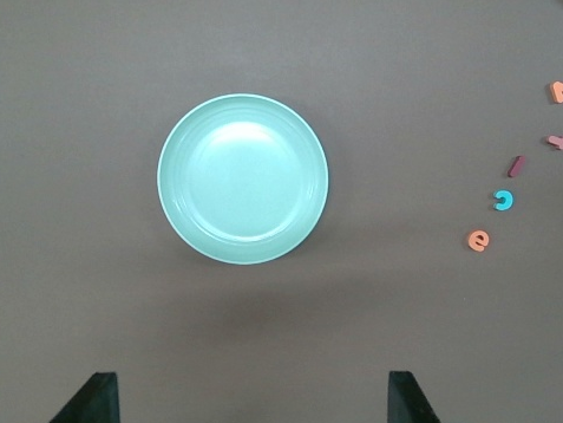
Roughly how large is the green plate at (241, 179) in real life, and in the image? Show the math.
Actual size ≈ 19.8 cm
Edges: (243, 93), (243, 264)
Size in pixels = 264 − 93 = 171 px
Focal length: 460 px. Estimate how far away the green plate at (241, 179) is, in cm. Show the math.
Distance from the camera = focal length × actual size / size in pixels = 460 × 19.8 / 171 = 53.3 cm
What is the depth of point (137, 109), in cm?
53.9
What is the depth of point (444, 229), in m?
0.570
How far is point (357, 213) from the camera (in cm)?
56.4
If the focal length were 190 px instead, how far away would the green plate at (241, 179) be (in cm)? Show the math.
Distance from the camera = focal length × actual size / size in pixels = 190 × 19.8 / 171 = 22.0 cm
